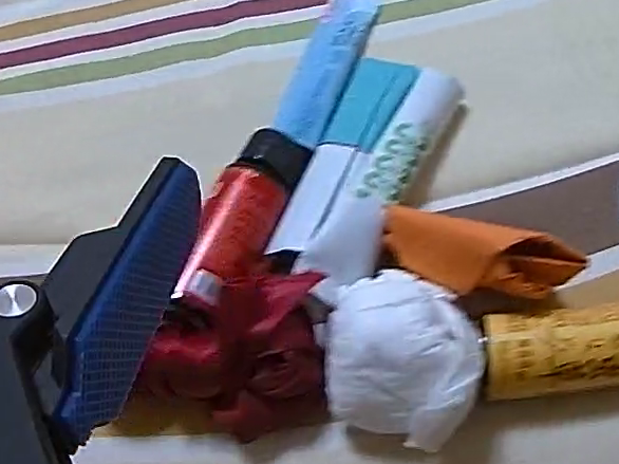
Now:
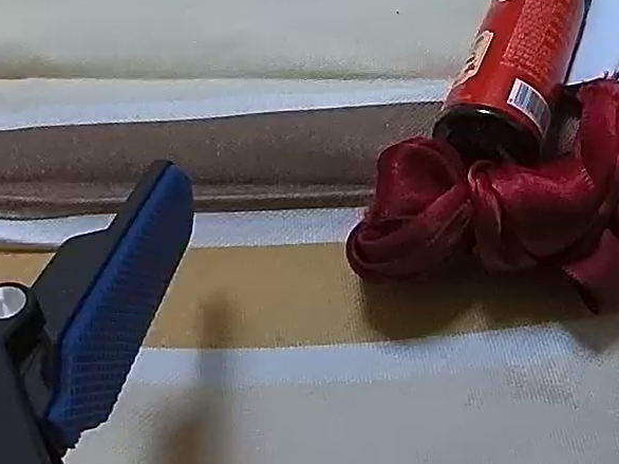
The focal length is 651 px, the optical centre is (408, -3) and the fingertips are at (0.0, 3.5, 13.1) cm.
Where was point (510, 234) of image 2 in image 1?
[169, 385]
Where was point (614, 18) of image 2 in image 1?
[313, 193]
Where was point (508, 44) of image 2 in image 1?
[198, 235]
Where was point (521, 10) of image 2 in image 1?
[217, 202]
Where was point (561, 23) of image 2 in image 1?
[251, 210]
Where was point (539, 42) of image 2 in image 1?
[224, 230]
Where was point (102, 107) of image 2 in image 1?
out of view
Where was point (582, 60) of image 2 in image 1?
[274, 236]
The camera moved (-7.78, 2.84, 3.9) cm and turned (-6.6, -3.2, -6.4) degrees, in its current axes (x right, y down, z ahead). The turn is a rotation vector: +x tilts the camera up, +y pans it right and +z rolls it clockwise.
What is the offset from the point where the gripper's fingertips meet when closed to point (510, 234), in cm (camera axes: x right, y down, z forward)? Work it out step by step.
Match in image 1: (169, 385)
Lens distortion: too large to triangulate
Depth by eye ≈ 11.3 cm
Right of the camera ≈ 1.9 cm
Down from the camera ≈ 4.4 cm
Offset = (right, down, depth) - fingertips = (1.9, 4.4, 11.3) - (0.0, 3.5, 13.1) = (1.9, 0.9, -1.8) cm
Between the fingers? yes
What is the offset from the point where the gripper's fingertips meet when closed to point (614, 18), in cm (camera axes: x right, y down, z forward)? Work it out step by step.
Match in image 1: (313, 193)
Lens distortion: small
Corrected for the turn = (313, 193) rotated by (6.6, 3.2, 6.4) degrees = (335, 103)
Parallax in x = 335 - 614 = -279 px
Pixels from centre = 335 - 408 = -73 px
Depth = (focal length · move right - pixels from centre · move ahead) / parallax = (651 · (-7.78) - (-73) · 3.9) / (-279) = (-5064.78 - (-284.7)) / (-279) = -4780.08 / (-279) = 17.1 cm
Right of the camera ≈ 5.6 cm
Down from the camera ≈ 0.6 cm
Offset = (right, down, depth) - fingertips = (5.6, 0.6, 17.1) - (0.0, 3.5, 13.1) = (5.6, -2.9, 4.0) cm
Between the fingers? no
